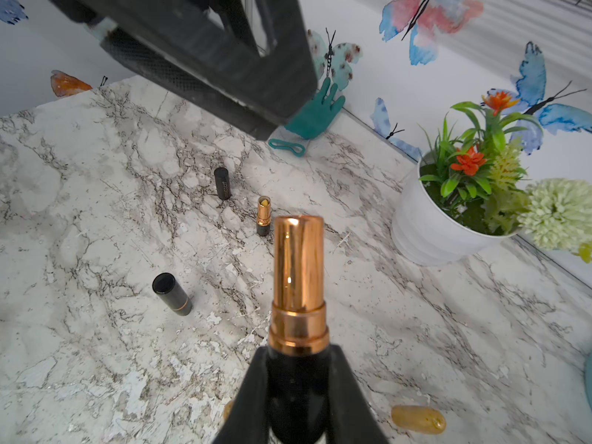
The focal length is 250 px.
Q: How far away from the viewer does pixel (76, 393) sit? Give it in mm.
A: 234 mm.
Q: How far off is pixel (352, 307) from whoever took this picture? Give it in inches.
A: 12 in.
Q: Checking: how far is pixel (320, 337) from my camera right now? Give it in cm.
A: 8 cm.
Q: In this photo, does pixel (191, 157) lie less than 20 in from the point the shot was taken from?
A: Yes.
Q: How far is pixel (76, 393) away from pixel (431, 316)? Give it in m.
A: 0.40 m.
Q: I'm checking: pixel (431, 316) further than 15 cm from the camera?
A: Yes.
